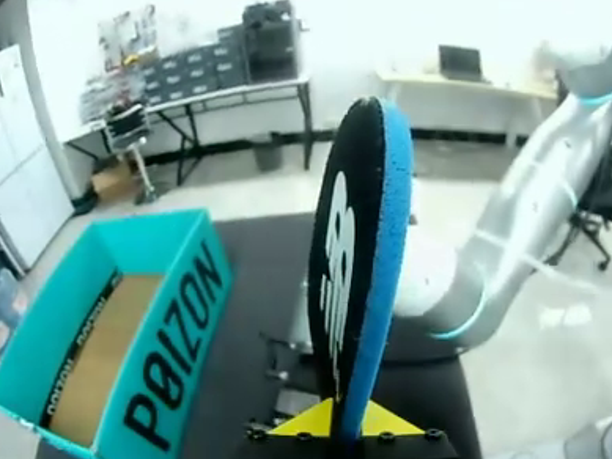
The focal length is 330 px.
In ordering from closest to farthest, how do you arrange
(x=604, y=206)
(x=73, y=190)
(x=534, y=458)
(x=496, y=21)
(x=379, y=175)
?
(x=379, y=175) < (x=534, y=458) < (x=604, y=206) < (x=496, y=21) < (x=73, y=190)

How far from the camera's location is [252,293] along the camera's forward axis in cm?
58.3

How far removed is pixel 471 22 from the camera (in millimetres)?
2119

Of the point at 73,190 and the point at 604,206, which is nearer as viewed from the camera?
the point at 604,206

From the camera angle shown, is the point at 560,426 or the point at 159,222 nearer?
the point at 159,222

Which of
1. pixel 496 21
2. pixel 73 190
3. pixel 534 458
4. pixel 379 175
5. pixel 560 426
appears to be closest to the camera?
pixel 379 175

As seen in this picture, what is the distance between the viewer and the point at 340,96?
270.7 centimetres

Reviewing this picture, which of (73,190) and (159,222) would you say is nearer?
(159,222)

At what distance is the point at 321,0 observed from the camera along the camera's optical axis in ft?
7.177

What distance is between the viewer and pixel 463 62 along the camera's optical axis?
2104mm

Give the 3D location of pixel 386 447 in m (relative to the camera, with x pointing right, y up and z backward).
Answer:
(0.020, -0.056, -0.071)

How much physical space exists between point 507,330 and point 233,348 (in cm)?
126.9

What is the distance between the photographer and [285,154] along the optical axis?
9.672ft

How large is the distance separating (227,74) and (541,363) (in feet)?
8.656

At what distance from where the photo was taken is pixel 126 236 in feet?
1.934

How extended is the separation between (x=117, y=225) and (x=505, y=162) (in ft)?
9.641

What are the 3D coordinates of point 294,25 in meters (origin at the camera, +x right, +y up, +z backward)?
(-0.125, 1.480, -2.086)

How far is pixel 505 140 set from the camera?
2779 millimetres

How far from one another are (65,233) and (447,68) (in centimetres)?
349.2

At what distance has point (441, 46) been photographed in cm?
209.5

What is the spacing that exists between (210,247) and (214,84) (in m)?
2.186

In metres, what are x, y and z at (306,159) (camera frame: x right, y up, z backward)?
(-0.008, 0.580, -2.716)

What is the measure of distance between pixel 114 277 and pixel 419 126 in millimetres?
2862
